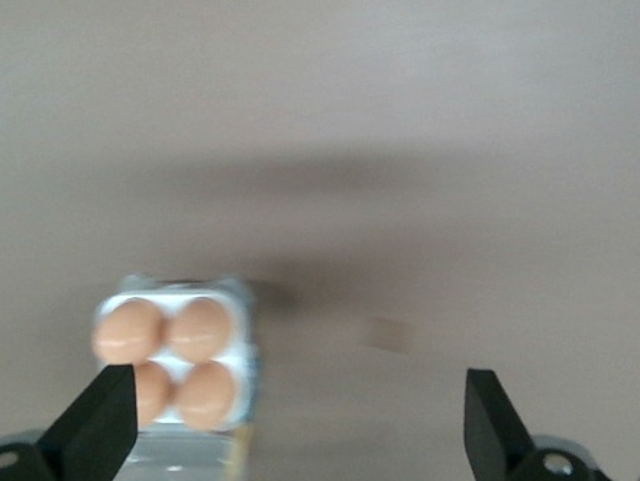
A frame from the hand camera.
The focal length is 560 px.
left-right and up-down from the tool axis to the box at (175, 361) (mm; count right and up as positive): [-103, -95]
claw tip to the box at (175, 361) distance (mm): 259
